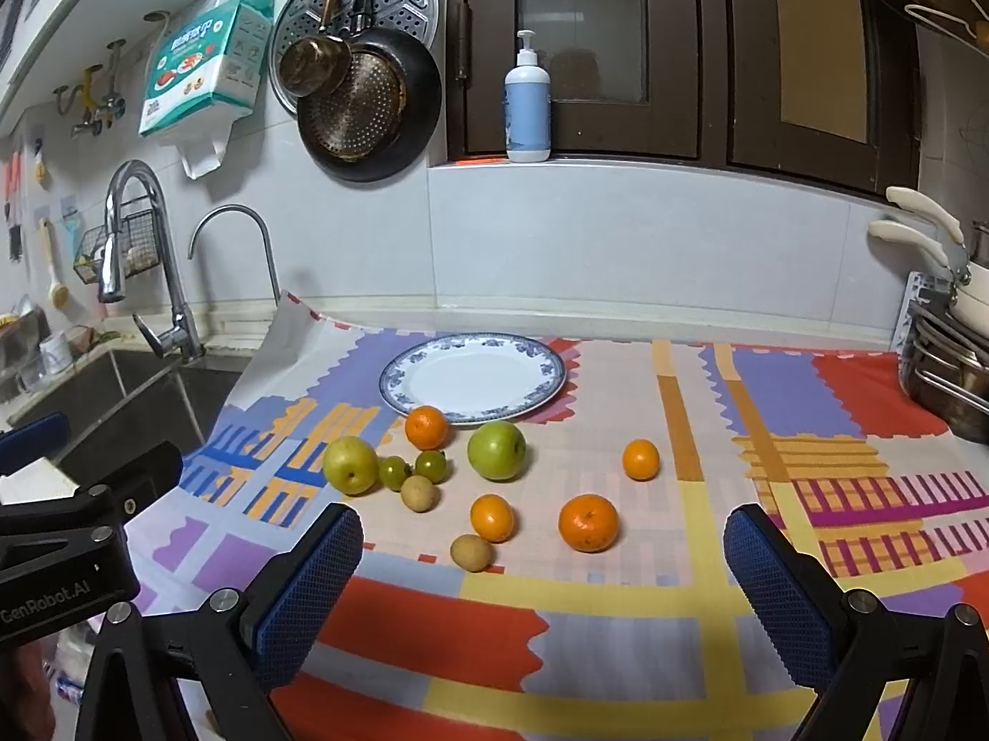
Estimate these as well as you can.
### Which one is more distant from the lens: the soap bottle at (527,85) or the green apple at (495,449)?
The soap bottle is more distant.

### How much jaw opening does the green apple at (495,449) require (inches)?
1.9 inches or so.

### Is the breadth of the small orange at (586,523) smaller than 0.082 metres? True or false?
True

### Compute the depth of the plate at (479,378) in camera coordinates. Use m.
Around 0.520 metres.

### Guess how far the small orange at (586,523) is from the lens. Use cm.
It's about 28.3 centimetres away.

